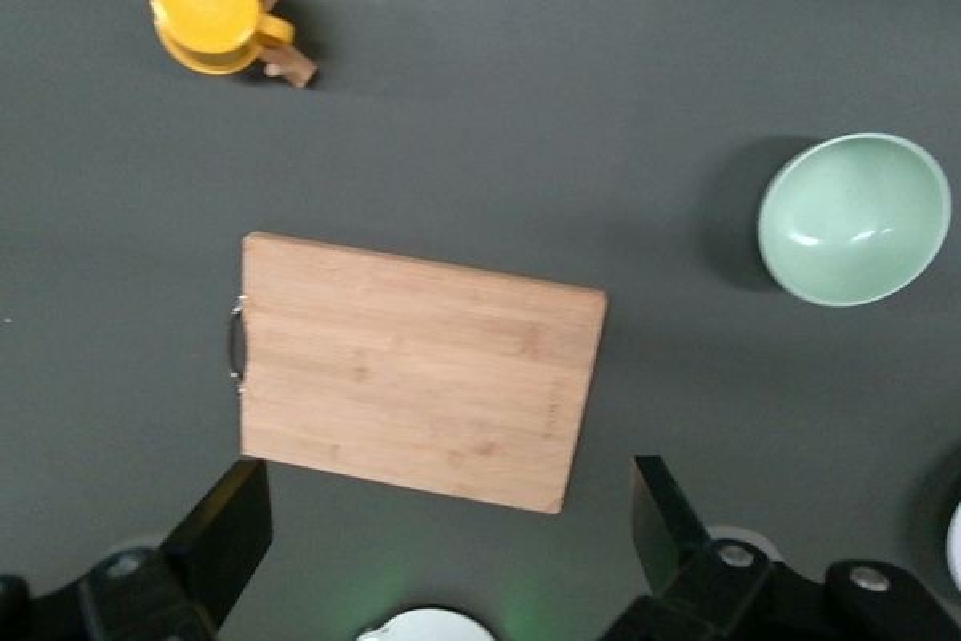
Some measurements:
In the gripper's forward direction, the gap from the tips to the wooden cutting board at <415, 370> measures 41.9cm.
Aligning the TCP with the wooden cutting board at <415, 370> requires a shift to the left.
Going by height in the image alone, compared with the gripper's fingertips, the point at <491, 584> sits lower.
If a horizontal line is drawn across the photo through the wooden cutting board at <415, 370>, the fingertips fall below it.
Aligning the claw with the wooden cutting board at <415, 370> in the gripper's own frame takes 6.2cm left and 7.7cm down.
